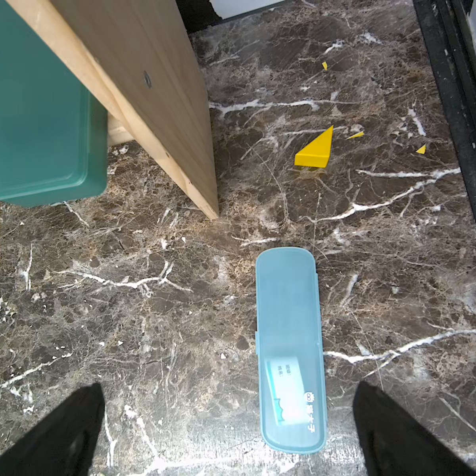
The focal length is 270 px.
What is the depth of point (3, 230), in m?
0.454
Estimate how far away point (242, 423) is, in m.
0.326
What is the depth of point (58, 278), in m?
0.417
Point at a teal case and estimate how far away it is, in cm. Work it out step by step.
Pixel: (288, 338)
Endpoints: (256, 352), (322, 348)
Span in pixels = sqrt((322 - 256)**2 + (352 - 348)**2) = 66 px
True span ~ 7.6 cm
Depth = focal length * true span / span in pixels = 270 * 7.6 / 66 = 31.1 cm
